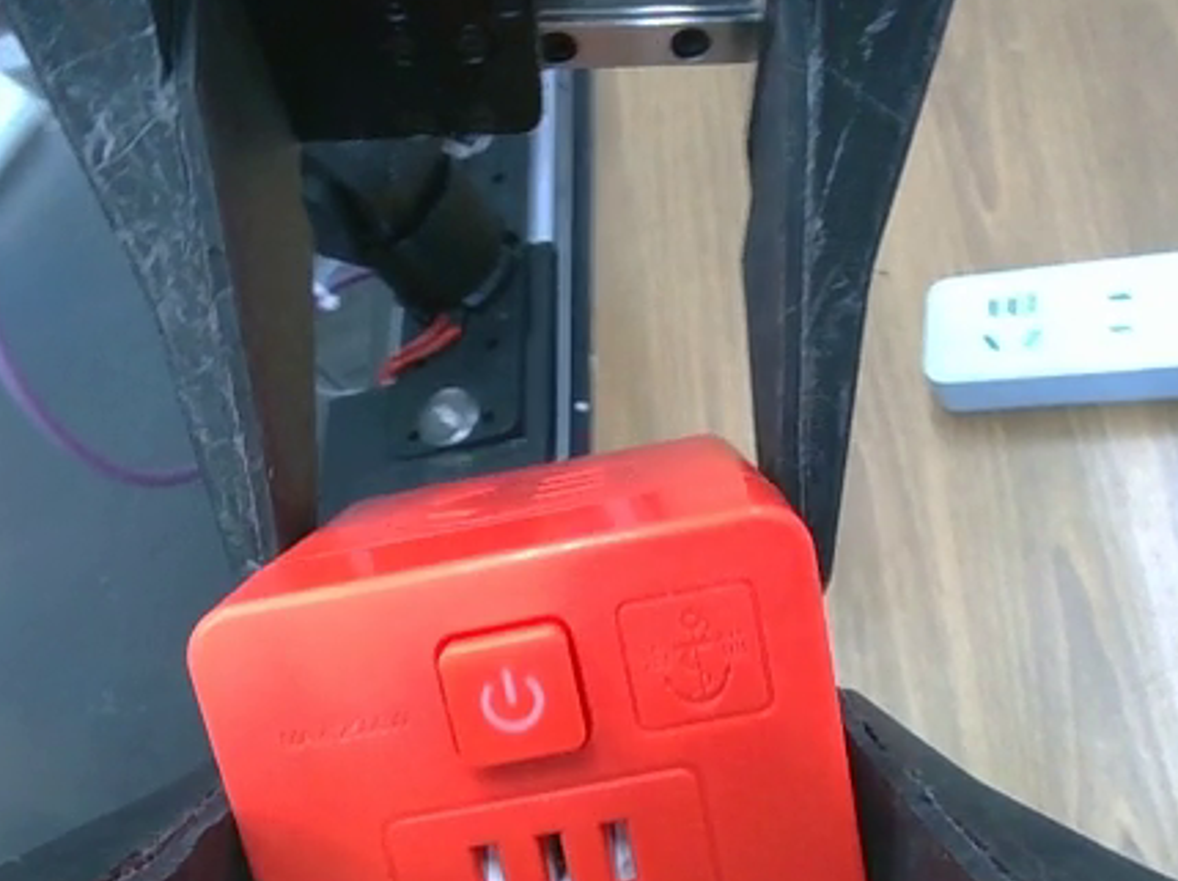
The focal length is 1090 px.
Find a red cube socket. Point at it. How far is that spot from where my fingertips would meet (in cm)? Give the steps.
Where the fingertips would meet: pixel (582, 718), depth ≈ 14.9 cm
Red cube socket: pixel (520, 709), depth ≈ 10.0 cm
Ahead = object depth - fingertip depth = 10.0 - 14.9 = -4.9 cm
Right of the fingertips ≈ -0.4 cm
Down from the fingertips ≈ -0.7 cm
Distance = sqrt(ahead^2 + right^2 + down^2) = sqrt((-4.9)^2 + (-0.4)^2 + (-0.7)^2) = 5.0 cm
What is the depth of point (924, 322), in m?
0.427
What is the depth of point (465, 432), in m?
0.491
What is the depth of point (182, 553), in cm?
55.3
